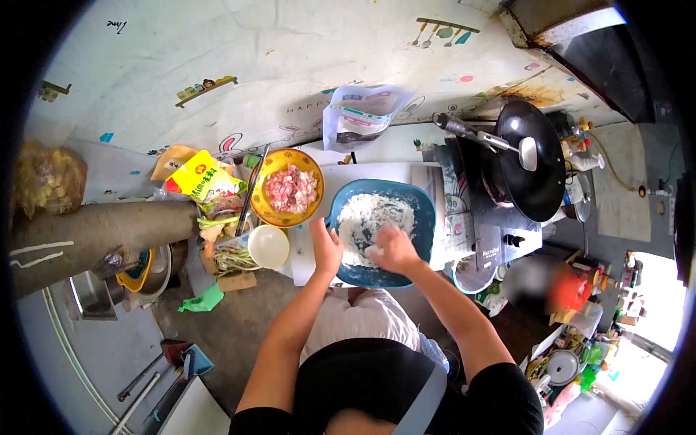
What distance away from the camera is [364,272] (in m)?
0.571

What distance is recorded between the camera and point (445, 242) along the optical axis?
0.641 m

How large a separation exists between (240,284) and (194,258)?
30.1cm

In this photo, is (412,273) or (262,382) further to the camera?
(412,273)

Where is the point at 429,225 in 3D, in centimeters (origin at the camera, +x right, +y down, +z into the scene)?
(19.3, -1.2, 53.4)

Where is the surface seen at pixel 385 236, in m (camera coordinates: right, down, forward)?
(0.077, 0.014, 0.504)

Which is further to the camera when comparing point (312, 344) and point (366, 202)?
point (366, 202)

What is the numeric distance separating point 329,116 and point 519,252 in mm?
688

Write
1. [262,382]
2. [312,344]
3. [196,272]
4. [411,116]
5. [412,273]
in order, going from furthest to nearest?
1. [196,272]
2. [411,116]
3. [412,273]
4. [312,344]
5. [262,382]

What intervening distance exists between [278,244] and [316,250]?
0.542 feet

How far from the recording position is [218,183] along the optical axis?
0.417m

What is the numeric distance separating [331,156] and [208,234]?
15.06 inches

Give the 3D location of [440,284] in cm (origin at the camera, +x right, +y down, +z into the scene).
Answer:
(16.8, 10.2, 38.9)

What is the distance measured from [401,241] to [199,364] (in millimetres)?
1791

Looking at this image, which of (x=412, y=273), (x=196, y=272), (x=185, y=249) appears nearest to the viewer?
(x=412, y=273)

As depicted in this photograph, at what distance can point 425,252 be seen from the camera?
0.531m

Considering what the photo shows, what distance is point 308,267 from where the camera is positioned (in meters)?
0.602

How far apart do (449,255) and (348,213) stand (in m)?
0.341

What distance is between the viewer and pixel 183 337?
1269mm

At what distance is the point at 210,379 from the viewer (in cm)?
135.1

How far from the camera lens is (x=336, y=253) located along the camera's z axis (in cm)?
47.1

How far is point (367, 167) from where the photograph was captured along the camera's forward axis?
573 millimetres
